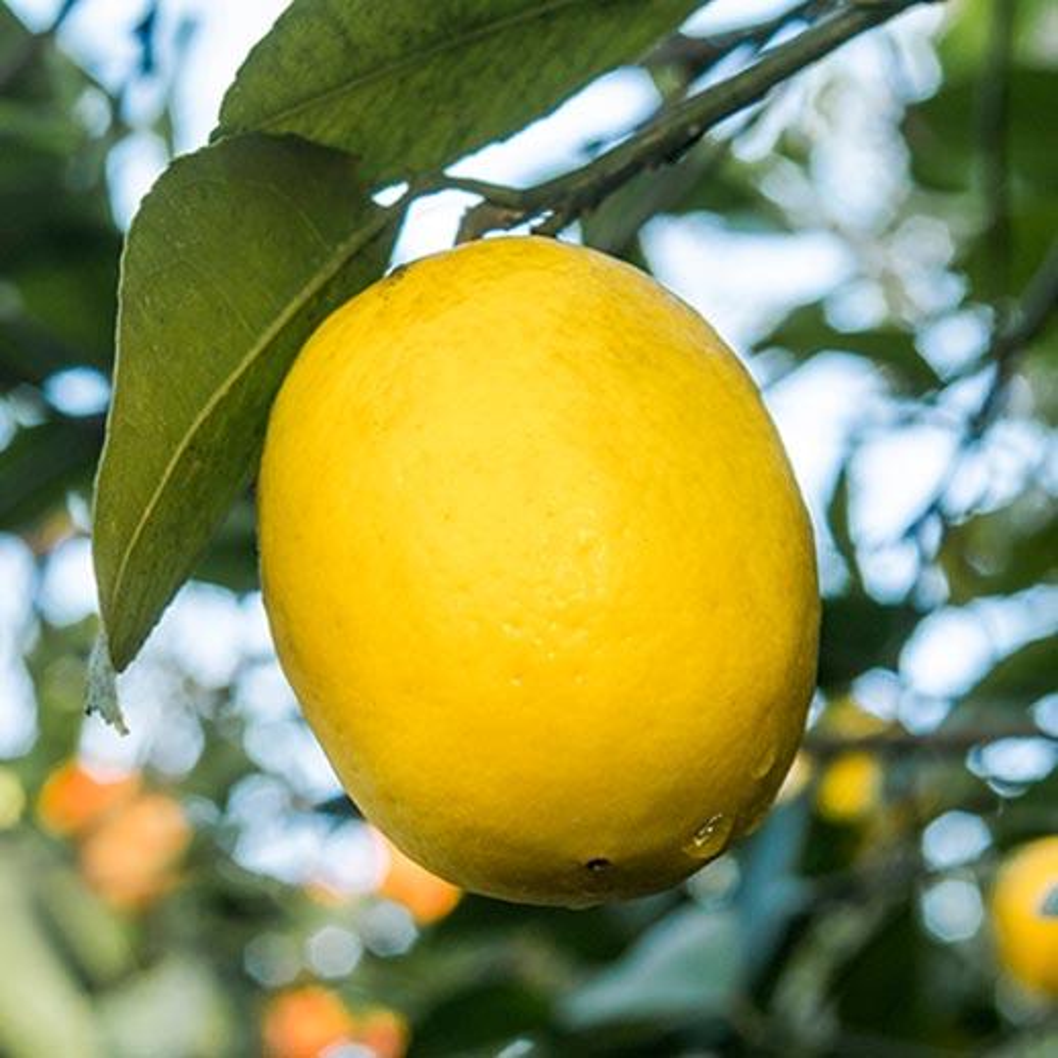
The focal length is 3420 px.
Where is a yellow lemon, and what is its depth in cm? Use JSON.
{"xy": [536, 574], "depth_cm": 38.8}
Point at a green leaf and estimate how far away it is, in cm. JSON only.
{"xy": [213, 348], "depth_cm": 42.0}
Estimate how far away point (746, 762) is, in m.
0.396
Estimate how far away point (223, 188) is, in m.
0.415
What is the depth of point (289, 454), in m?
0.409
